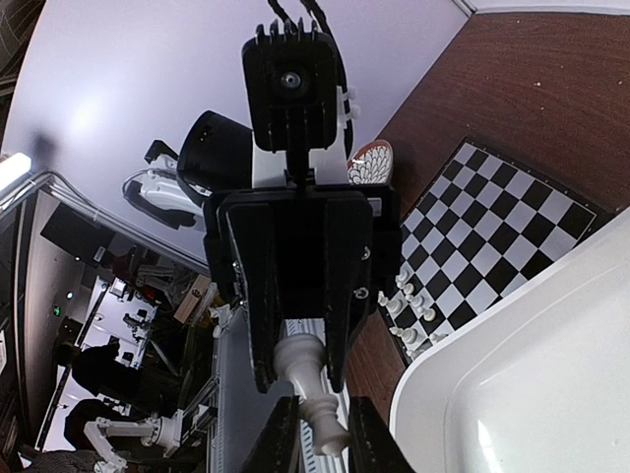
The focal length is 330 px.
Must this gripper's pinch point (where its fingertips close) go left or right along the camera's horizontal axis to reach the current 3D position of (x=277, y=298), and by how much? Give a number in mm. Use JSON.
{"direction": "left", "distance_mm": 18}

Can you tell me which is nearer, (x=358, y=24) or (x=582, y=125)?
(x=582, y=125)

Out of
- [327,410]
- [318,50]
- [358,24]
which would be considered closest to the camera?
[327,410]

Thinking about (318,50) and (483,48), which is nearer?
(318,50)

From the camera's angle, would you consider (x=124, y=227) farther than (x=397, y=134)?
Yes

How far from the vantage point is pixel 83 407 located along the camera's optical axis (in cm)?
103.5

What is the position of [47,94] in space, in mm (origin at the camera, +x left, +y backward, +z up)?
(704, -610, 362)

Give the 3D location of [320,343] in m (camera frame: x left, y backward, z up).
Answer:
(0.000, -0.105, -0.035)

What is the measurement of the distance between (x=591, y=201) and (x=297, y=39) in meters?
0.316

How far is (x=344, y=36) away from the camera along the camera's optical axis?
2.293ft

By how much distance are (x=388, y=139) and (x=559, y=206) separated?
0.475 m

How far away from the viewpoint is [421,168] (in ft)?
1.849

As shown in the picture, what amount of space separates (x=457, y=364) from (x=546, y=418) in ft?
0.344

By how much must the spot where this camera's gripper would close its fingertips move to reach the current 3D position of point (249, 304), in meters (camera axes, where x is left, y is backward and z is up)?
(0.026, -0.020, 0.030)

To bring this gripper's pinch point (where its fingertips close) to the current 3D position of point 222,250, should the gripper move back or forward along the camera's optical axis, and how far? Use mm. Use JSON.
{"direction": "forward", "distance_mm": 75}

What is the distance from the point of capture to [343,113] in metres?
0.139

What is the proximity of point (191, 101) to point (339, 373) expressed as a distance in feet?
2.527

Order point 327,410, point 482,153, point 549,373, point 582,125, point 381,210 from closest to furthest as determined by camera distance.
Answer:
point 327,410, point 381,210, point 549,373, point 582,125, point 482,153

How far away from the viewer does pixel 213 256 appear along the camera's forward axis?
169 millimetres

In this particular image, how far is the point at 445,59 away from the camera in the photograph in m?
0.653

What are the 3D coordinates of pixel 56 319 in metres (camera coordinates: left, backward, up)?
(3.233, -3.123, -1.049)

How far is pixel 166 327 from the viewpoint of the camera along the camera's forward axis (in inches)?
136.69

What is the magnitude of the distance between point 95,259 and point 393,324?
0.929 metres

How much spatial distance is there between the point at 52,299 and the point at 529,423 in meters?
4.520

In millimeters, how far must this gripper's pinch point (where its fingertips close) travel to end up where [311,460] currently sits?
450

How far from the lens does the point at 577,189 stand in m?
0.276

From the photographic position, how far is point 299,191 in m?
0.163
